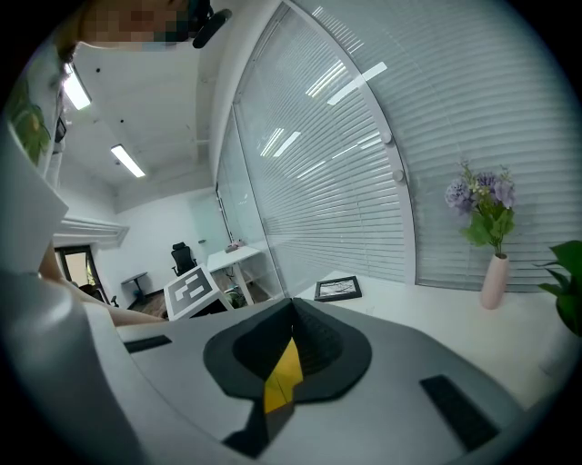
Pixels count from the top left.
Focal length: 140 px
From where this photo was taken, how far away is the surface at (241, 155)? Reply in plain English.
The range from the camera to the surface at (241, 155) is 1.25 metres.
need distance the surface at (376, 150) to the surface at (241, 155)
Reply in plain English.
The surface at (376, 150) and the surface at (241, 155) sit about 1.30 metres from each other.
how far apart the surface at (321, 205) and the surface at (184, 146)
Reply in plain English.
The surface at (184, 146) lies at a distance from the surface at (321, 205) of about 4.12 metres.
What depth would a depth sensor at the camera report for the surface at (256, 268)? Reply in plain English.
From the viewpoint of this photo, the surface at (256, 268) is 2.05 metres away.
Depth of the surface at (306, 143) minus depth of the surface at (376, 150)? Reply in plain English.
Behind the surface at (376, 150), at a greater camera distance, sits the surface at (306, 143), by 0.22 metres.
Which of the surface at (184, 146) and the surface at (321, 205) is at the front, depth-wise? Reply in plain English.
Comparing the surface at (184, 146) with the surface at (321, 205), the nearer to the camera is the surface at (321, 205).
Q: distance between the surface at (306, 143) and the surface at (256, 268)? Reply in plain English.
The real-world distance between the surface at (306, 143) and the surface at (256, 268) is approximately 1.89 metres.
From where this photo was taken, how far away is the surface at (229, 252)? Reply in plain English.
The surface at (229, 252) appears at a camera distance of 2.10 metres.
